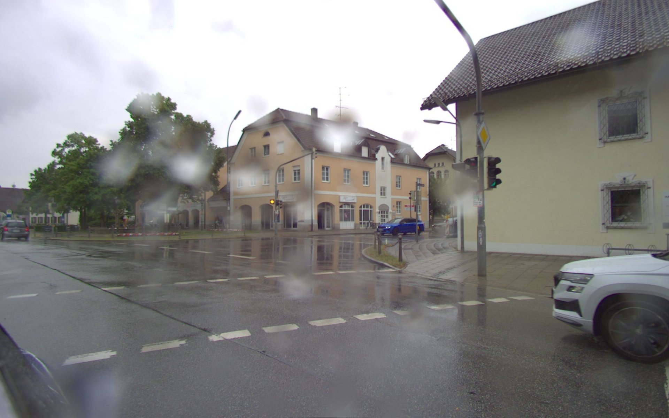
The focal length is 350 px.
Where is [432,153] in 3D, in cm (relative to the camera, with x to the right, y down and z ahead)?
(1856, -951, 6277)

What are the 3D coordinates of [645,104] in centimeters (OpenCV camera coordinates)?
(974, -309, 1070)

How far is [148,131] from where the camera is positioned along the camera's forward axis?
33317mm

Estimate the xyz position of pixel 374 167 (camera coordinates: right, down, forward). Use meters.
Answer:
(5.25, -4.66, 40.71)

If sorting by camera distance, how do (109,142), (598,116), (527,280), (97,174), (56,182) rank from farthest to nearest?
1. (56,182)
2. (97,174)
3. (109,142)
4. (527,280)
5. (598,116)

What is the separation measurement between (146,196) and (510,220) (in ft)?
99.8

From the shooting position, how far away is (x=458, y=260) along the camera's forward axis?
1199 cm

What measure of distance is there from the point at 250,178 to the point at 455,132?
29245 millimetres

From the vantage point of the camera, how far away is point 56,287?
7196 mm

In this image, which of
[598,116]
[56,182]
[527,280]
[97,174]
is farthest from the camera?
[56,182]

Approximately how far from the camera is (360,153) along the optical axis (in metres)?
39.6

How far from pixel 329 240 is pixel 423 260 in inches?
978

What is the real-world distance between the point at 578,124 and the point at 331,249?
2736 centimetres

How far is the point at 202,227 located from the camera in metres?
45.0

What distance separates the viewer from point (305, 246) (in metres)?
34.5

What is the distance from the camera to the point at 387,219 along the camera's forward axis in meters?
42.2

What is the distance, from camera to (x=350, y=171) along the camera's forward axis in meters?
38.2

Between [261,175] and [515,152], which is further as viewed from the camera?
[261,175]

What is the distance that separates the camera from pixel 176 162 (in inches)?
1257

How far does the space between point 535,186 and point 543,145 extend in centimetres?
146

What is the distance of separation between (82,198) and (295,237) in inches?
1186

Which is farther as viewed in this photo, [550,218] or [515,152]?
[515,152]

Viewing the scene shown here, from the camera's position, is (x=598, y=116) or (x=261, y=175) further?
(x=261, y=175)
